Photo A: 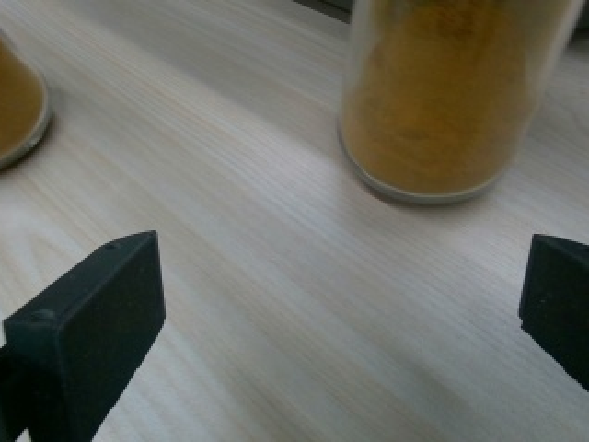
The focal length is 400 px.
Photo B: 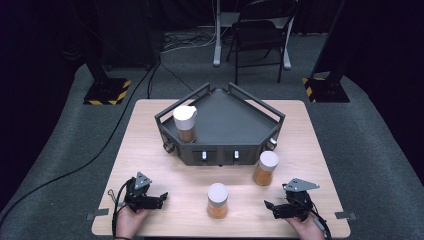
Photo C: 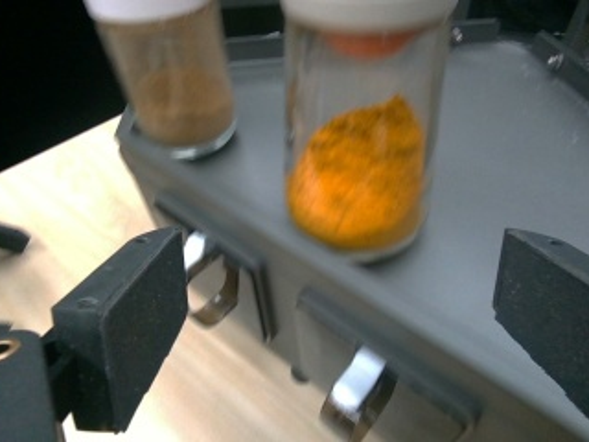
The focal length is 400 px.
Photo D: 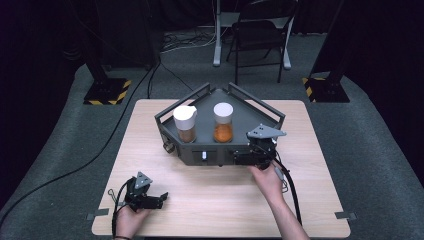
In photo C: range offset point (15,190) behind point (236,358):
144 mm
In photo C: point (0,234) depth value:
320 mm
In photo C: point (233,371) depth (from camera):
250 mm
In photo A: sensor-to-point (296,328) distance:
90 mm
